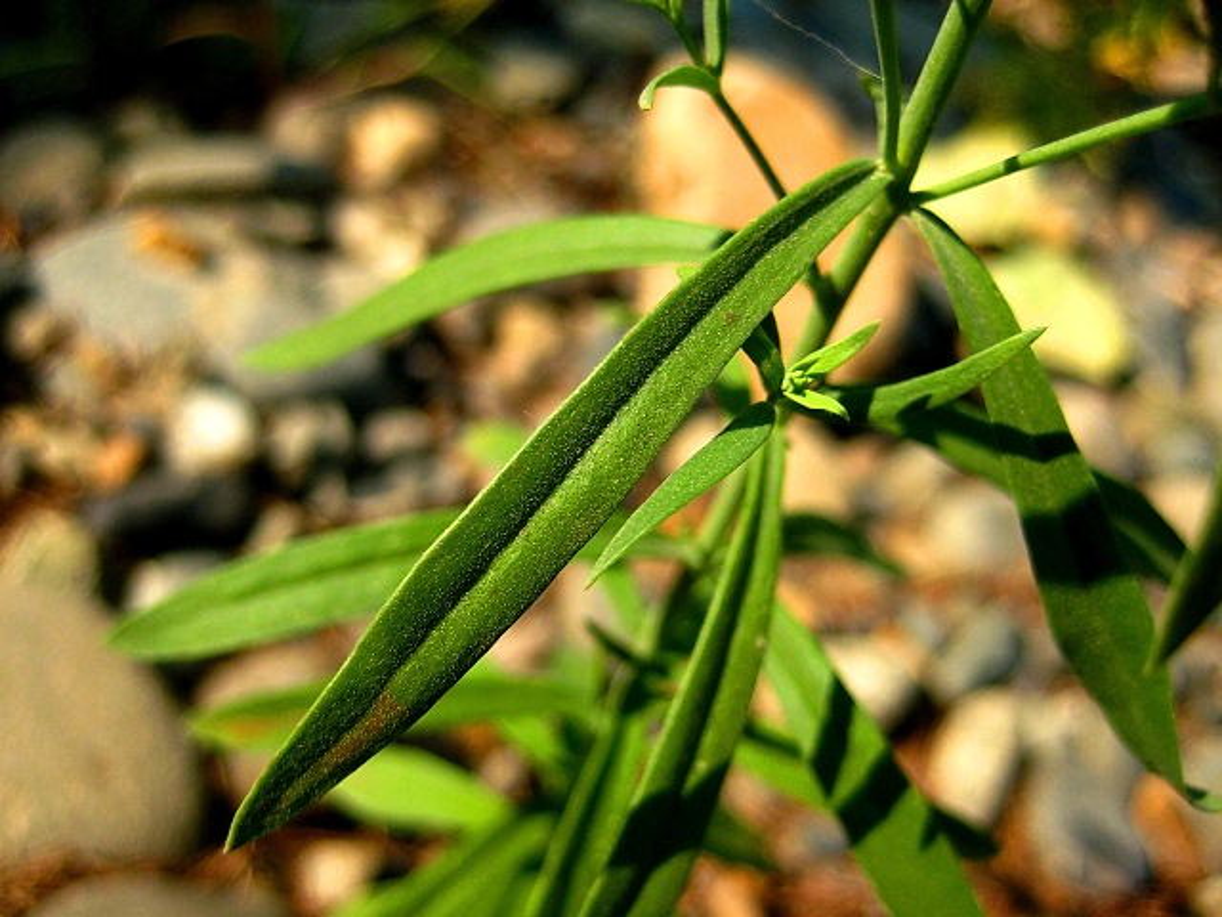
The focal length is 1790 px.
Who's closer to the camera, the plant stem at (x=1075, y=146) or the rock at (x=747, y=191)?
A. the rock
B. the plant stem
B
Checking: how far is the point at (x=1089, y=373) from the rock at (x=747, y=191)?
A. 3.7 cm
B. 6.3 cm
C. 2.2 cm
B
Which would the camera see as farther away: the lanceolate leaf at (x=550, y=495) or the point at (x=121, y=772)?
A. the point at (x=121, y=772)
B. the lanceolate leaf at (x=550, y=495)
A
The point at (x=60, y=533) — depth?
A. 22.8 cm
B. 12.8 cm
A
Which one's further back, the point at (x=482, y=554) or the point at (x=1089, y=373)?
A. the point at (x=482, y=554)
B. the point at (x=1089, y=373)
B
